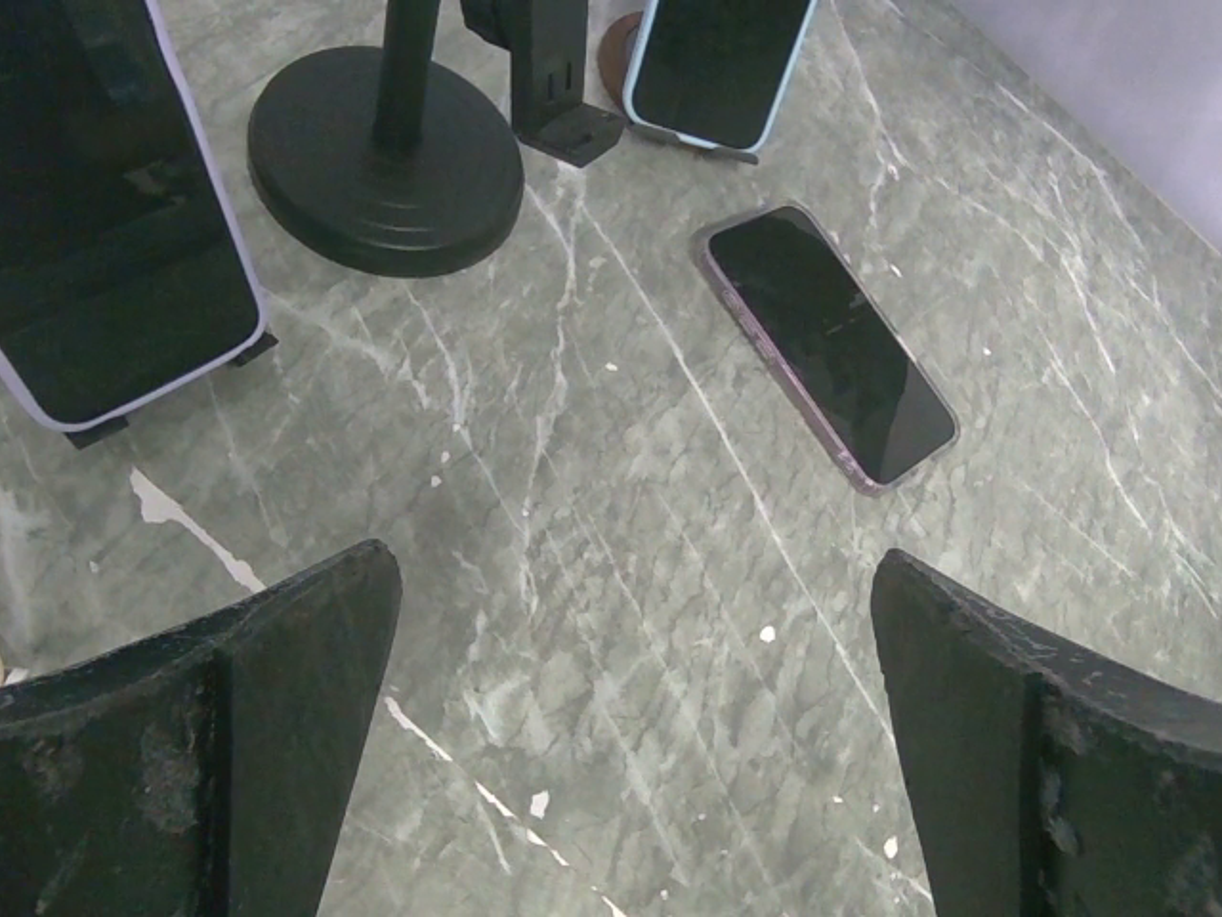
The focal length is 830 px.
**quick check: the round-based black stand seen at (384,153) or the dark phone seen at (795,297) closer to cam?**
The nearer one is the round-based black stand.

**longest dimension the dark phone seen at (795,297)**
It's about 14.7 centimetres long.

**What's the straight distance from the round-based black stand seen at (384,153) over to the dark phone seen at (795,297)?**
Approximately 19.5 centimetres.

